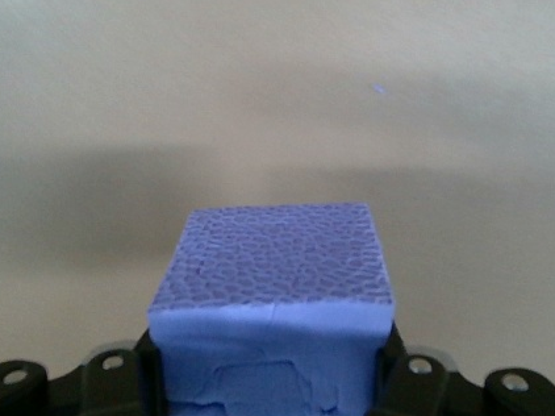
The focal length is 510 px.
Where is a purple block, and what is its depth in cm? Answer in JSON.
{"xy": [272, 307], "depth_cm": 11.9}
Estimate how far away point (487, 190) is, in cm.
31.9
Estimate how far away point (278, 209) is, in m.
0.172
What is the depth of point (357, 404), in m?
0.125
